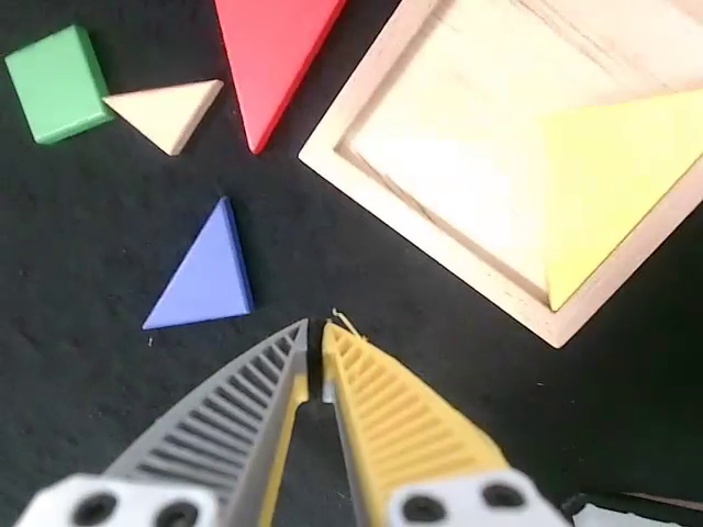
Question: Please report the distance between the lens and the violet-blue triangle located at (203,276). Use cm. Digits only.
Answer: 20.1

Question: Tell me the distance between the surface at (186,251) and the plain wood triangle located at (166,110). Use cm. Digits only.
Answer: 5.7

Question: distance camera the surface at (432,376)
Use cm. Digits only.
Answer: 20.0

